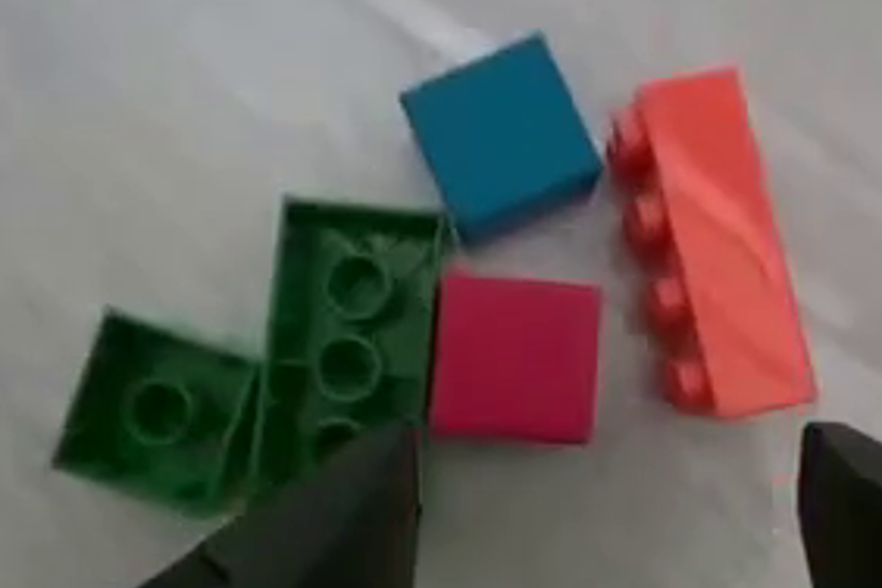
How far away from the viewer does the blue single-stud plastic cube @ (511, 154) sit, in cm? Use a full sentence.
The camera sees the blue single-stud plastic cube @ (511, 154) at a depth of 19.4 cm.
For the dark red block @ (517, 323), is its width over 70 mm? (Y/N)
N
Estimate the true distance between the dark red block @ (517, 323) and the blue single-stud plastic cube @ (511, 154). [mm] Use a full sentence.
Taking depth into account, the dark red block @ (517, 323) and the blue single-stud plastic cube @ (511, 154) are 32 mm apart.
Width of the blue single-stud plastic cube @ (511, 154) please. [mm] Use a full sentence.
The estimated width of the blue single-stud plastic cube @ (511, 154) is 29 mm.
